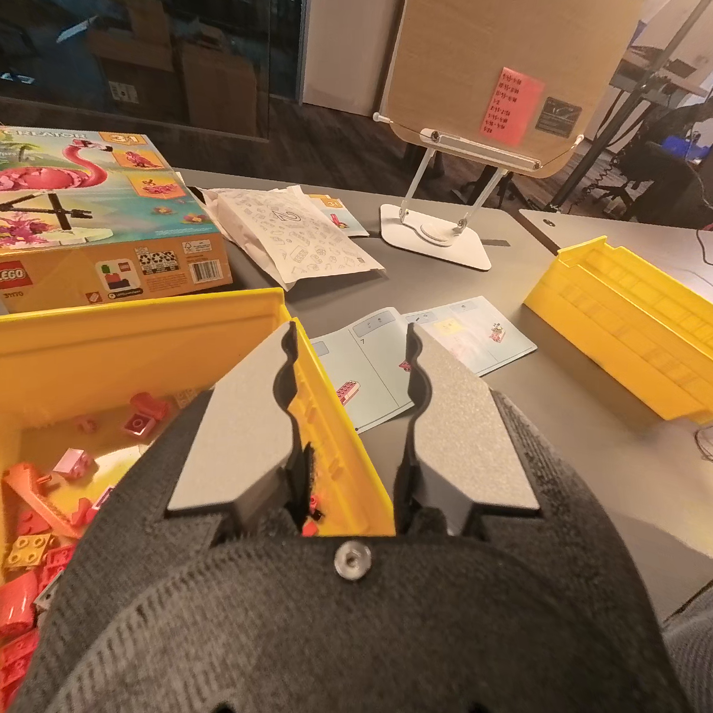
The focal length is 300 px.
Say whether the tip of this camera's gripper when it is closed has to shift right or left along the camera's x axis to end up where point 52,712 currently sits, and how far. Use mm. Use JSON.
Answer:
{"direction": "left", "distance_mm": 39}

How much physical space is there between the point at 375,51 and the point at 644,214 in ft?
10.90

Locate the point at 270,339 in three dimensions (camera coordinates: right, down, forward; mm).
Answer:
(-34, -7, 117)

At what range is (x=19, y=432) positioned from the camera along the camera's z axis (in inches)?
8.69

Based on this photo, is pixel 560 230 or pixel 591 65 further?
pixel 560 230

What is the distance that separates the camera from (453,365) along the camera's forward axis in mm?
104

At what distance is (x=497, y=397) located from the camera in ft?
0.30

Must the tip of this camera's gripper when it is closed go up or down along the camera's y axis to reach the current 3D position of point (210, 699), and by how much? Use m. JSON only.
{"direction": "down", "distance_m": 0.058}

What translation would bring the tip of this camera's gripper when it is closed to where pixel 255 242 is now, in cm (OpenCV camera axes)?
(-12.7, -12.8, 22.3)

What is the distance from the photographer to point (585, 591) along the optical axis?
1.97 inches

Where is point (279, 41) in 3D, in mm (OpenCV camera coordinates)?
(-777, -3190, 3032)

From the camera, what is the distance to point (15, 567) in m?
0.18

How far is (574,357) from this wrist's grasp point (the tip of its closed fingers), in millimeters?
472

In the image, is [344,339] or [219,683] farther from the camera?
[344,339]

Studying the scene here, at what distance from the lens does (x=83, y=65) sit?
2.21 metres

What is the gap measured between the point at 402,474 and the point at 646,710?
9.77 inches

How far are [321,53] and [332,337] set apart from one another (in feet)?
13.45

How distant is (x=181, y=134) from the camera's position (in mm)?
2101

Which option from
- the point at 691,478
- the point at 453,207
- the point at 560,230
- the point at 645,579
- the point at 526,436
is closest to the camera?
the point at 526,436

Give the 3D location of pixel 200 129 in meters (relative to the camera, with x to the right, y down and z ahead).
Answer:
(-1.172, -1.704, 2.244)

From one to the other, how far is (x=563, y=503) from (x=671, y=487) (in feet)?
1.53

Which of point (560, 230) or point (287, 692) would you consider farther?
point (560, 230)

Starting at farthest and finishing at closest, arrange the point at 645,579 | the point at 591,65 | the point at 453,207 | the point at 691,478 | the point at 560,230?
1. the point at 560,230
2. the point at 453,207
3. the point at 591,65
4. the point at 691,478
5. the point at 645,579

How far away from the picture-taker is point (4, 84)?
1924mm

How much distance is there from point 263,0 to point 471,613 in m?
4.40

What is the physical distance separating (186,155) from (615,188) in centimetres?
469.8

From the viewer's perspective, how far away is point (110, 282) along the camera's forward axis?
0.29 metres
